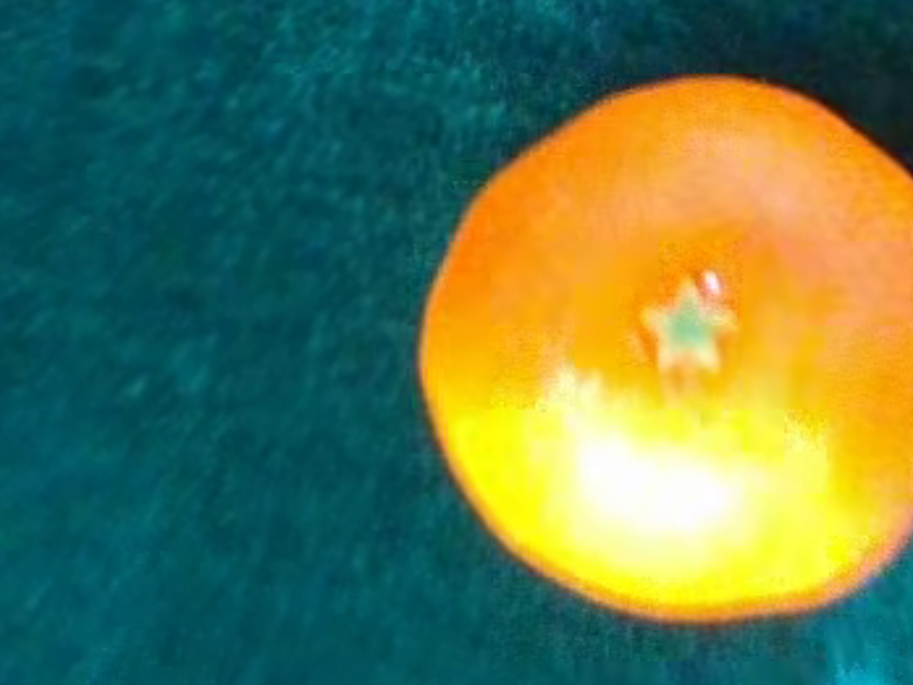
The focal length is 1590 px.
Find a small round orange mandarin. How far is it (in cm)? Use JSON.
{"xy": [701, 347], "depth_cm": 19.8}
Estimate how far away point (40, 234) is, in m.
0.267
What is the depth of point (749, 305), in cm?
19.8
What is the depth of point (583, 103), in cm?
25.2
